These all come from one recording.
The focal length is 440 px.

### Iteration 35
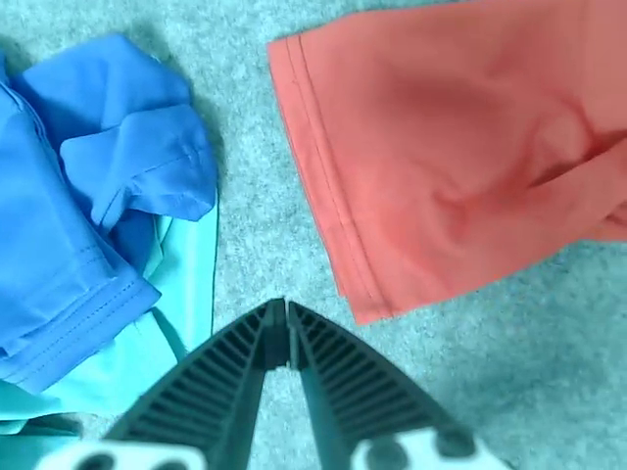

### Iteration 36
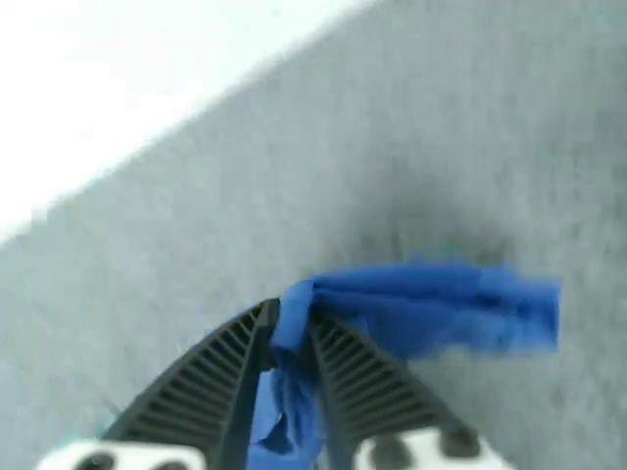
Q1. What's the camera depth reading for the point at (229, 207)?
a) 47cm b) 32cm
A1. b

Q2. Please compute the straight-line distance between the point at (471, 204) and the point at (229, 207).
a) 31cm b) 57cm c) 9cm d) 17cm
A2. d

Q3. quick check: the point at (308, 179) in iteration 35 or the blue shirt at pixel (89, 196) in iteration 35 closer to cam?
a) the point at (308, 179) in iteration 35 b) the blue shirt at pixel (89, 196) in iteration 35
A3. b

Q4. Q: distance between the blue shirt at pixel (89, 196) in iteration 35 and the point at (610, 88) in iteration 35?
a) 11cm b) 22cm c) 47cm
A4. b

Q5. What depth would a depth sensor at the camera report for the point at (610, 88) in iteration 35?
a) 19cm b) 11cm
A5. a

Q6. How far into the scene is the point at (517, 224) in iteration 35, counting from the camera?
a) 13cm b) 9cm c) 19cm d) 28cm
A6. c

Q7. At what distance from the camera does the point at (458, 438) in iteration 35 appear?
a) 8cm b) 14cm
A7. a

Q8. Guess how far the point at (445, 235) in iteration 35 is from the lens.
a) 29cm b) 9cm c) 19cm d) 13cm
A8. c

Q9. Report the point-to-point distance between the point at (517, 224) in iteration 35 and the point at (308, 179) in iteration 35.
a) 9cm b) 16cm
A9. a

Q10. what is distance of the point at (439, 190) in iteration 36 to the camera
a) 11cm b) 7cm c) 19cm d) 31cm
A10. d

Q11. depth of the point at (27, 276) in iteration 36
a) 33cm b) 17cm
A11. a

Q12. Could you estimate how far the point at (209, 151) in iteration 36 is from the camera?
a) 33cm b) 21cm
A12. a

